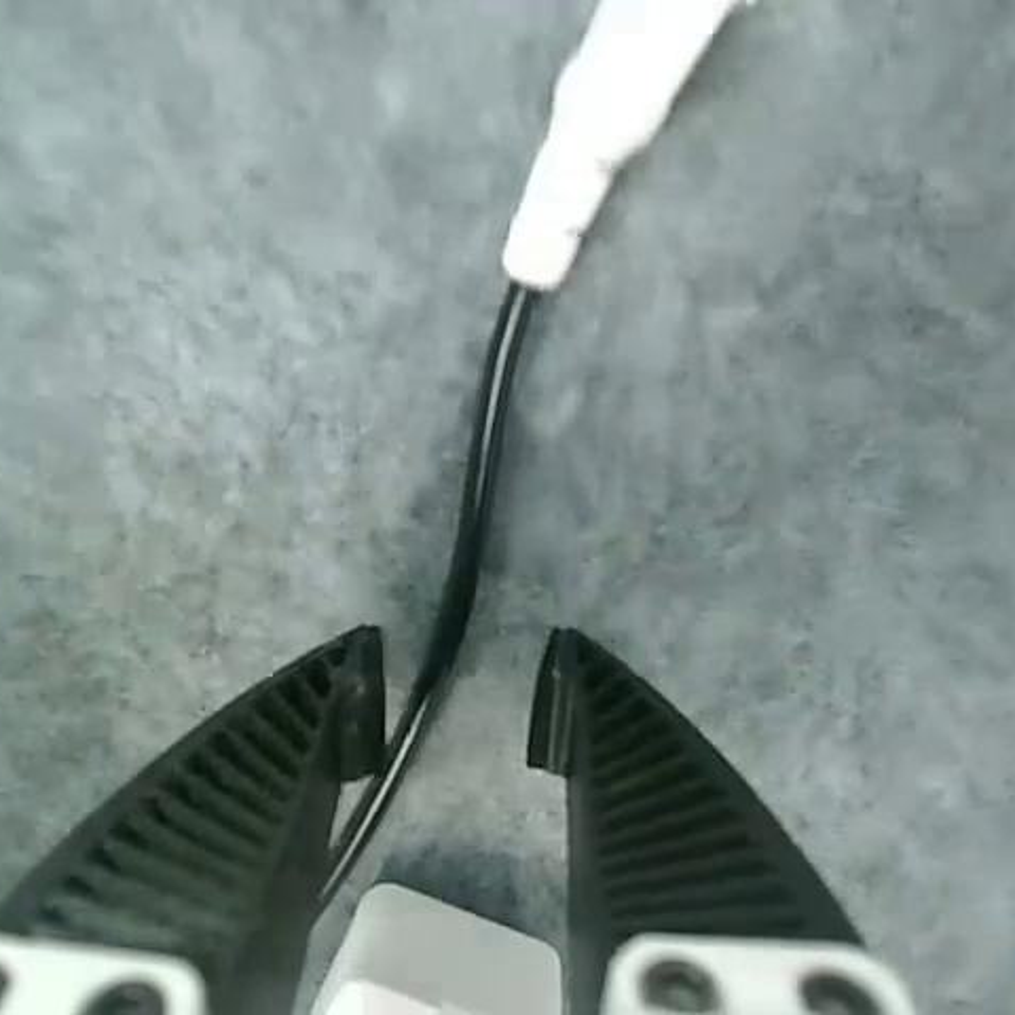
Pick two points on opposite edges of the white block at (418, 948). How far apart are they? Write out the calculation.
Real span ≈ 3.0 cm
Edges: (341, 948), (552, 948)
Span in the image = 552 - 341 = 211 px
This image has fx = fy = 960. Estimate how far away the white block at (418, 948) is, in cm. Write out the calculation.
Depth = focal length × real span / span in the image = 960 × 3.0 / 211 = 13.6 cm
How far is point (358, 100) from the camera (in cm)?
10.9
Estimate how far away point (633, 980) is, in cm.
7.2
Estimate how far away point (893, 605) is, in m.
0.123
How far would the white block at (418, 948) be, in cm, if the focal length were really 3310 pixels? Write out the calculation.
Depth = focal length × real span / span in the image = 3310 × 3.0 / 211 = 47.1 cm
